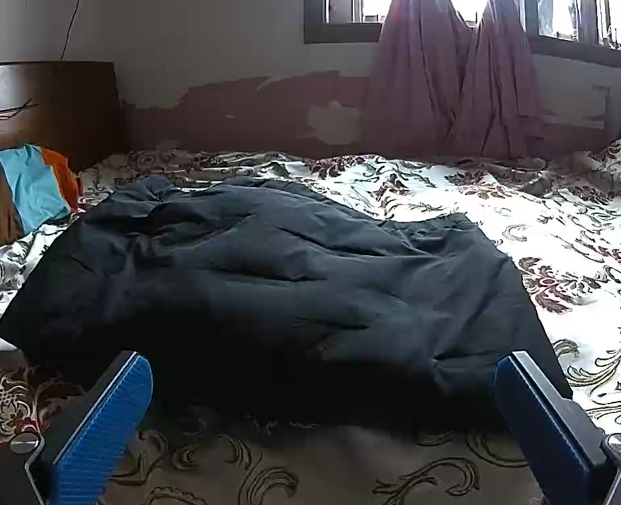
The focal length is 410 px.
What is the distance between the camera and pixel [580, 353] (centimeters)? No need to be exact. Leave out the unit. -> 30
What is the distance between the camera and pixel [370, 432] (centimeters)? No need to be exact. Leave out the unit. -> 27
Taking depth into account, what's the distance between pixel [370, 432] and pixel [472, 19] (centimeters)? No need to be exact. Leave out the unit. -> 151
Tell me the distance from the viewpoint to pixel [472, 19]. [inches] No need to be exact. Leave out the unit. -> 50
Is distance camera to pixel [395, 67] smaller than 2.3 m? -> yes
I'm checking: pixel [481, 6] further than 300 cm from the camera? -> no
